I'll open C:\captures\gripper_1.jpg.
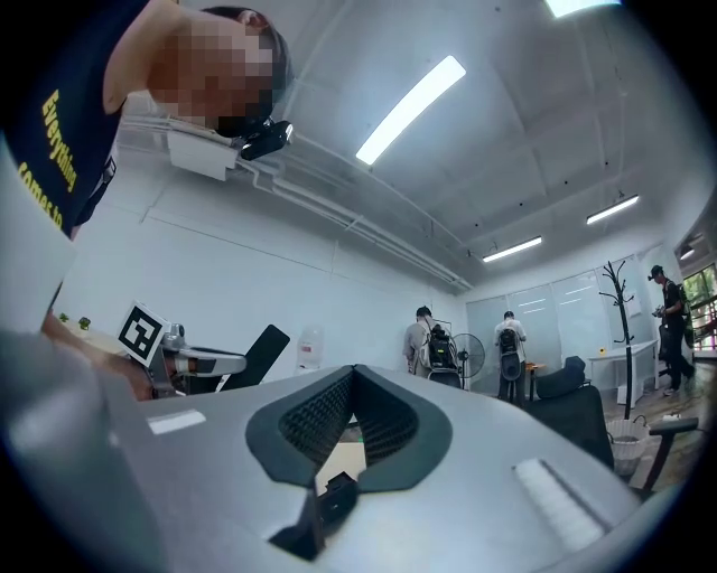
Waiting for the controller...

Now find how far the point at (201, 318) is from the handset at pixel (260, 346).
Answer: Measured point to point, the handset at pixel (260, 346) and the point at (201, 318) are 190 cm apart.
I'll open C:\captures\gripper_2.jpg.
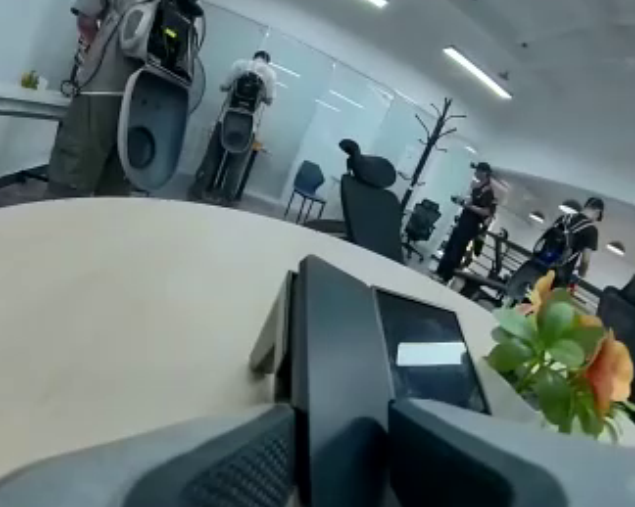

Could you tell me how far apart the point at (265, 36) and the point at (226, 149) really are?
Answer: The point at (265, 36) and the point at (226, 149) are 217 cm apart.
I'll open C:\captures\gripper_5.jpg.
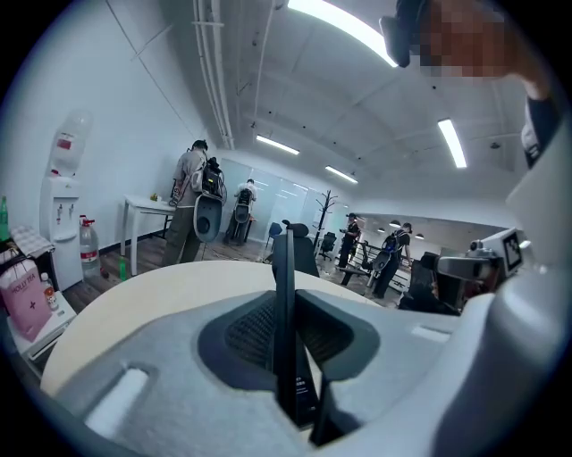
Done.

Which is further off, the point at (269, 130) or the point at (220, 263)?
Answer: Between the point at (220, 263) and the point at (269, 130), the one that lies farther from the camera is the point at (269, 130).
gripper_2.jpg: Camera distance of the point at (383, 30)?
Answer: The camera depth at the point at (383, 30) is 386 cm.
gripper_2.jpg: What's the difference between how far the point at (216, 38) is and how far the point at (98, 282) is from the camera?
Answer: Behind the point at (98, 282), at a greater camera distance, sits the point at (216, 38), by 321 cm.
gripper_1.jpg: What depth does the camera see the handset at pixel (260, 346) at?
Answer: Along the camera's viewing axis, the handset at pixel (260, 346) is 24 cm out.
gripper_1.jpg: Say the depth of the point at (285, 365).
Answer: Relative to the camera, the point at (285, 365) sits at a depth of 175 cm.
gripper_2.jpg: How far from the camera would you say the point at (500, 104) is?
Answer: The depth of the point at (500, 104) is 474 cm.
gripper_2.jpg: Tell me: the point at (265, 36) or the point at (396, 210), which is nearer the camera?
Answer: Of the point at (265, 36) and the point at (396, 210), nearest the camera position is the point at (396, 210).
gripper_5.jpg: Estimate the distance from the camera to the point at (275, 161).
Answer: The estimated depth of the point at (275, 161) from the camera is 444 cm.
